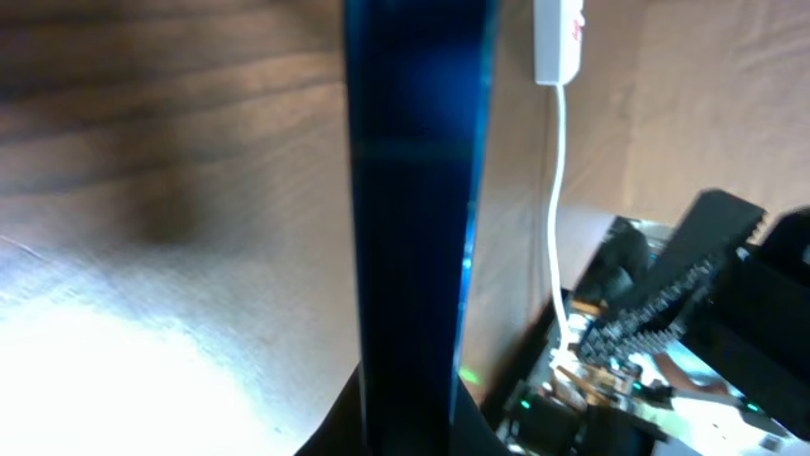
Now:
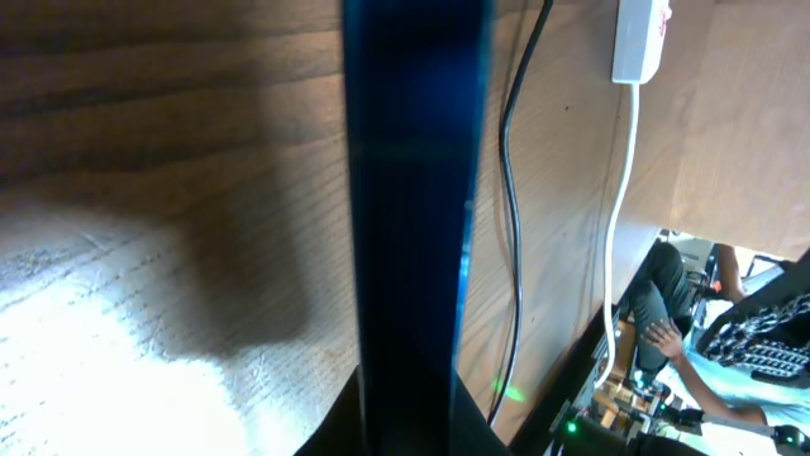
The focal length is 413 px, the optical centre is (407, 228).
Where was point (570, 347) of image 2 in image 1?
[524, 331]
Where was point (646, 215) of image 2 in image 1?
[594, 204]
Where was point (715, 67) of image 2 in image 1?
[652, 62]
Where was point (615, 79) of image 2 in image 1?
[538, 81]
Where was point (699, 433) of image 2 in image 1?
[671, 408]
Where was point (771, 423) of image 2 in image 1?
[733, 393]
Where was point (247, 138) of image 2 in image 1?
[165, 159]
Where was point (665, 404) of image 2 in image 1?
[639, 384]
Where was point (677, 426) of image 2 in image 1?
[651, 403]
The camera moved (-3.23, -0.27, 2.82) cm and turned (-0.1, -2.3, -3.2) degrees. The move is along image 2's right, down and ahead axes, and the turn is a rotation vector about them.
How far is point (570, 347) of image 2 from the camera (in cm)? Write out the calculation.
Match in image 1: (524, 331)
Lens distortion: small
Without the rotation = (524, 331) rotated by (0.1, 2.3, 3.2) degrees = (536, 338)
Disparity in x = 536 − 570 = -34 px
Pixels from centre = 536 − 407 = 129 px
Depth = (focal length × move right − pixels from centre × move ahead) ÷ disparity = (413 × (-3.23) − 129 × 2.82) ÷ (-34) = (-1333.99 − 363.78) ÷ (-34) = -1697.77 ÷ (-34) = 49.9 cm
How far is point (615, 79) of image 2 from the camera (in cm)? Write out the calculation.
Match in image 1: (538, 81)
Lens distortion: small
Without the rotation = (538, 81) rotated by (0.1, 2.3, 3.2) degrees = (565, 86)
Disparity in x = 565 − 615 = -50 px
Pixels from centre = 565 − 407 = 158 px
Depth = (focal length × move right − pixels from centre × move ahead) ÷ disparity = (413 × (-3.23) − 158 × 2.82) ÷ (-50) = (-1333.99 − 445.56) ÷ (-50) = -1779.55 ÷ (-50) = 35.6 cm
